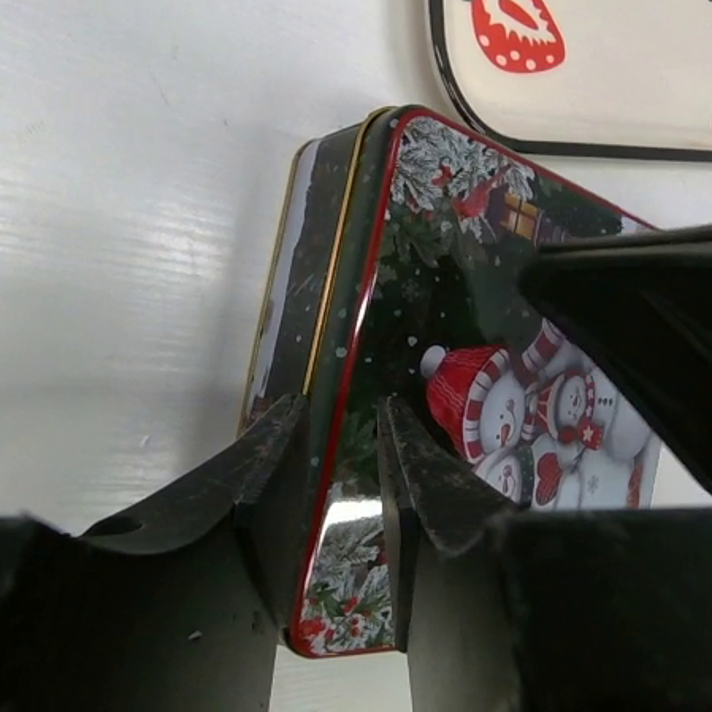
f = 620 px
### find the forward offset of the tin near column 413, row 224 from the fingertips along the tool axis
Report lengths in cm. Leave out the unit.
5.9

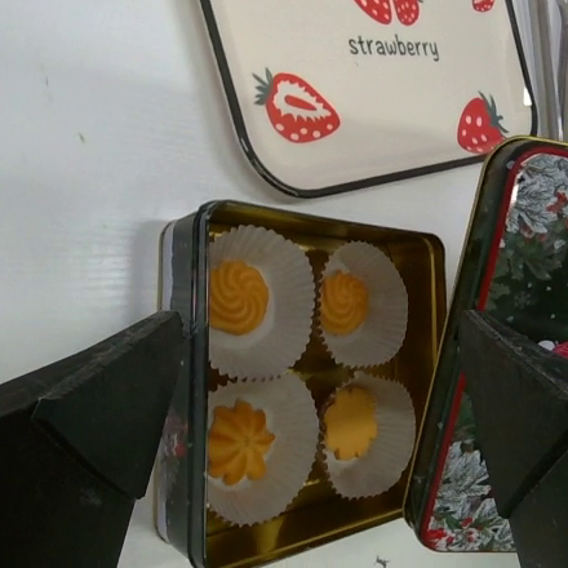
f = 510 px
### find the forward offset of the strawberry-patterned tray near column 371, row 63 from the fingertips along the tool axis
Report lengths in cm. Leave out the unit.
27.4

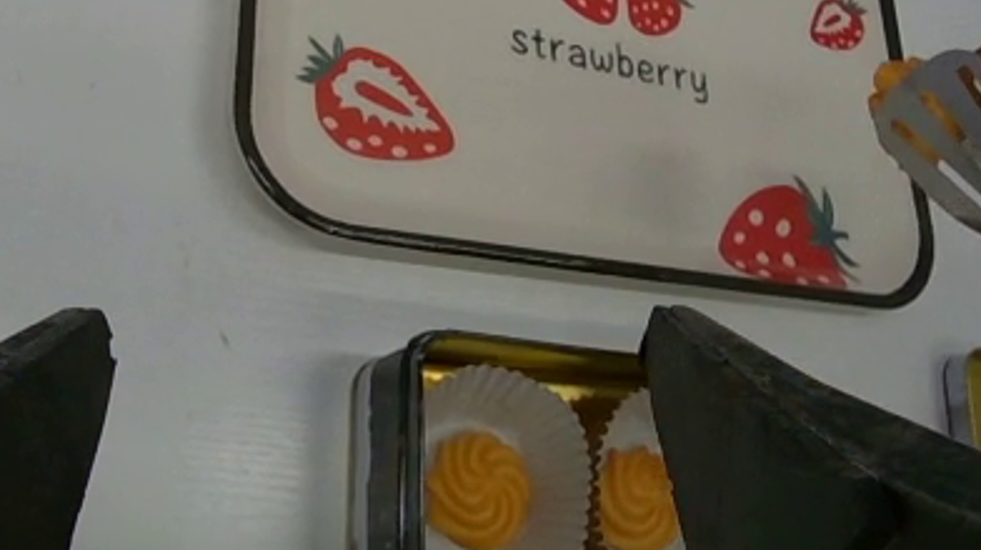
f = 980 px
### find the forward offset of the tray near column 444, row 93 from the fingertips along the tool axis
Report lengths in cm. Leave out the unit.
20.9

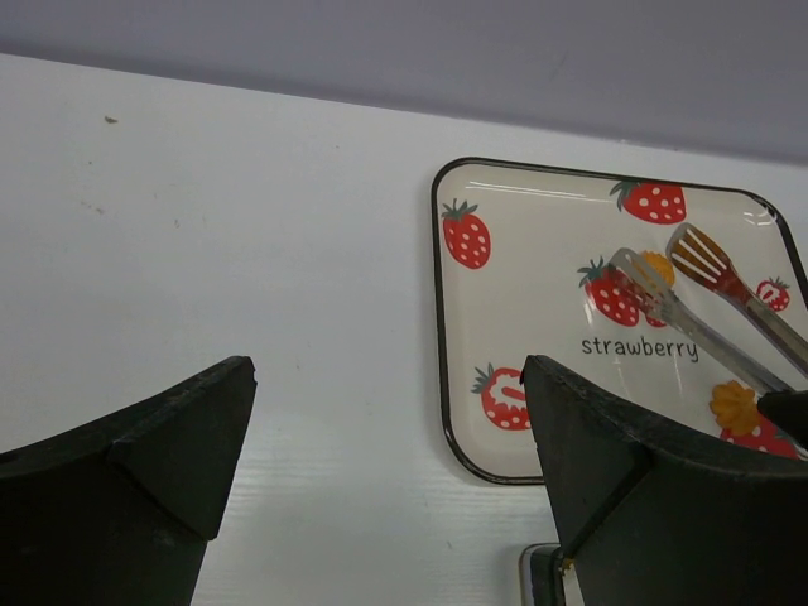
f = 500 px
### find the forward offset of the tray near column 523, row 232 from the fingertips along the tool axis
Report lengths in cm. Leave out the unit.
23.2

